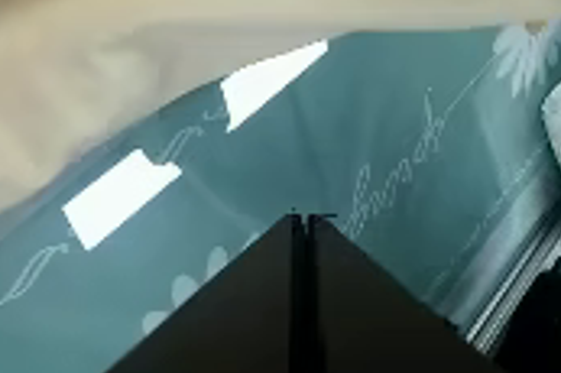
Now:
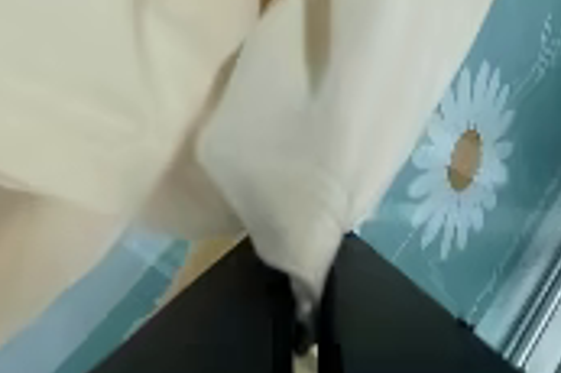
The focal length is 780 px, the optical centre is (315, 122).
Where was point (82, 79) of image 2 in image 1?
out of view
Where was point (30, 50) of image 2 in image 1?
out of view
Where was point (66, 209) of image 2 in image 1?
out of view
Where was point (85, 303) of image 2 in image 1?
out of view
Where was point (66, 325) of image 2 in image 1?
out of view
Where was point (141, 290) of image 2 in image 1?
out of view
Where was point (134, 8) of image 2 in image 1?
out of view
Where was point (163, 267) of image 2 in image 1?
out of view
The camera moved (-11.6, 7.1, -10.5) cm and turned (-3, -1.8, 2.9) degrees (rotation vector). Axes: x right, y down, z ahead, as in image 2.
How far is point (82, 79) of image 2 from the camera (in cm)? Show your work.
Same point in image 1: out of view, so can't triangulate
Estimated depth: about 25.8 cm
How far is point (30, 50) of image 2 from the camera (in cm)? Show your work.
Same point in image 1: out of view, so can't triangulate
Estimated depth: about 24.5 cm
